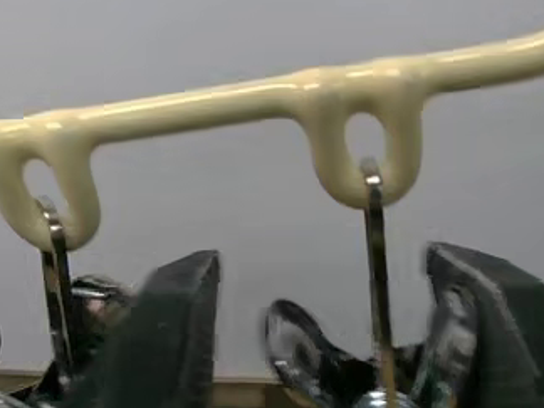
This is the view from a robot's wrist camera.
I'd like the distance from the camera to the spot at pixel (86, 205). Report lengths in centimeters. About 10.9 centimetres.
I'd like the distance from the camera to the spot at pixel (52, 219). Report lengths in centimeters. About 11.1 centimetres.
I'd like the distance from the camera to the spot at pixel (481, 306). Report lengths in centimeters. About 8.3 centimetres.
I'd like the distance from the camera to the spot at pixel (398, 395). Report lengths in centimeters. About 9.2 centimetres.
